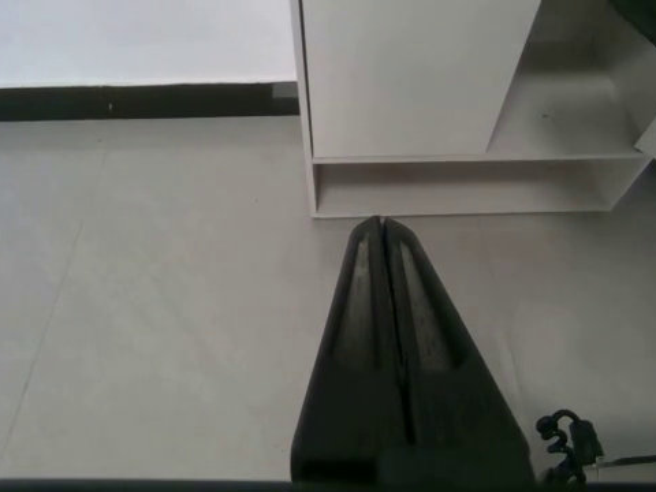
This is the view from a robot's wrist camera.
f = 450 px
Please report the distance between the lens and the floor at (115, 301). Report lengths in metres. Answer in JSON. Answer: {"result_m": 0.579}
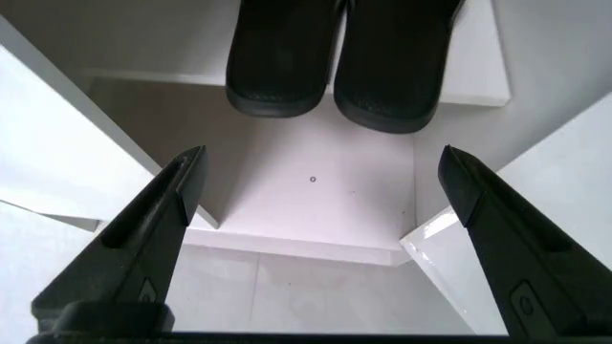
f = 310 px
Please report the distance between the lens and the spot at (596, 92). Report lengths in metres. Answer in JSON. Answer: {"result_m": 0.139}
